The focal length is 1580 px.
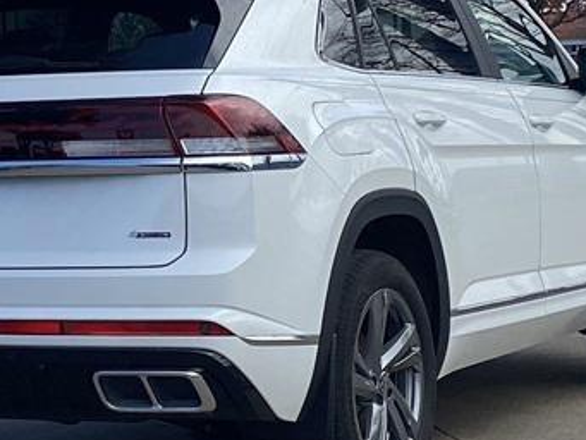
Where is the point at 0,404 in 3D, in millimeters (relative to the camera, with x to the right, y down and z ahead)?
(-869, 551, 4683)

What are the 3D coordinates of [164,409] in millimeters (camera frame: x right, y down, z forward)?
(-368, 542, 4520)

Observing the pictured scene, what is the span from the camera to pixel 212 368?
4423 millimetres

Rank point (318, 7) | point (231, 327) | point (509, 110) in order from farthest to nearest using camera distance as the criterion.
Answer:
point (509, 110) > point (318, 7) > point (231, 327)

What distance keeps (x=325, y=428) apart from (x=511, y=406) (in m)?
2.52

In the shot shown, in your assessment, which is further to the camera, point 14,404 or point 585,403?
point 585,403

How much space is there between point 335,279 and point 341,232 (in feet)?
0.47

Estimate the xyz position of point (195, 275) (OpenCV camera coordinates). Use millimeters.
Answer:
(-273, 156, 4410)

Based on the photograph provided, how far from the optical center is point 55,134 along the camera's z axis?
4530 mm

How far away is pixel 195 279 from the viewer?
4407 mm

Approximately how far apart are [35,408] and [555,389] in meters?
3.49

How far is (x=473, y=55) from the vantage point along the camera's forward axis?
6152 millimetres

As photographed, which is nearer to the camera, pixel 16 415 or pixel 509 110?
pixel 16 415

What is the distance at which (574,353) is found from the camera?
27.6 ft

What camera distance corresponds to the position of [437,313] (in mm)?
5575

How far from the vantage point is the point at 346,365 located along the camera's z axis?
487 centimetres

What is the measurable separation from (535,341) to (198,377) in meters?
2.31

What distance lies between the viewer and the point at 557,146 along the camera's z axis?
649 centimetres

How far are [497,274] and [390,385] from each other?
90 cm

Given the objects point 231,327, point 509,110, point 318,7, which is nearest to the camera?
point 231,327

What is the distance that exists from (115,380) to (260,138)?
2.64ft

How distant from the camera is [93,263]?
4.50 metres

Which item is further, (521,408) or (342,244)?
(521,408)
